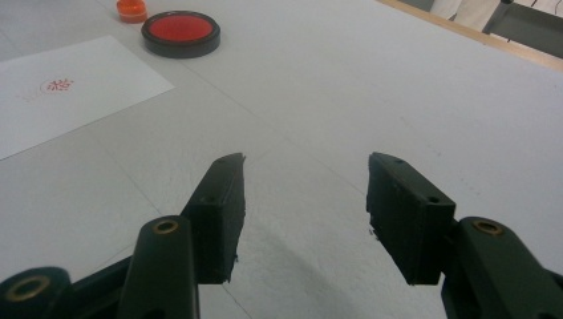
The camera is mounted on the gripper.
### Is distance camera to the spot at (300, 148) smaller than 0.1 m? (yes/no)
no

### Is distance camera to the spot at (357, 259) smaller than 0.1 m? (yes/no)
no

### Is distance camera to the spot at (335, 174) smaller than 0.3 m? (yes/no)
yes

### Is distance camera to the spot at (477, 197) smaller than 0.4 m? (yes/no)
yes

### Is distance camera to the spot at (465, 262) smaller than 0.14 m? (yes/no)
yes

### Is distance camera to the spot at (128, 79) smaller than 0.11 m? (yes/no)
no

